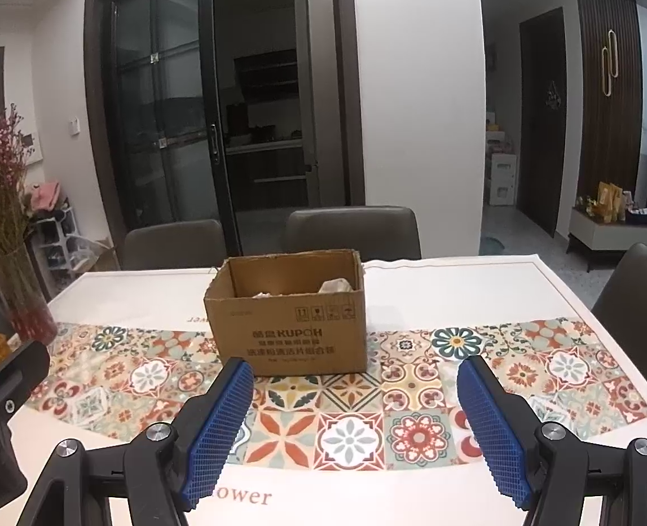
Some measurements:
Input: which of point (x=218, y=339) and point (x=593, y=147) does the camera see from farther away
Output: point (x=593, y=147)
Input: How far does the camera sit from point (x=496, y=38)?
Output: 3.02 m
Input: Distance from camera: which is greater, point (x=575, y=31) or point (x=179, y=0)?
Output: point (x=575, y=31)
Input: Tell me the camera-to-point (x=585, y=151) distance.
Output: 1.99 m
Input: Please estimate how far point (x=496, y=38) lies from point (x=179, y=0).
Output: 3.42 m
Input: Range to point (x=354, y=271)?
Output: 0.61 m
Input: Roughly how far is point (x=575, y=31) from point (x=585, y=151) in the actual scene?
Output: 0.99 m
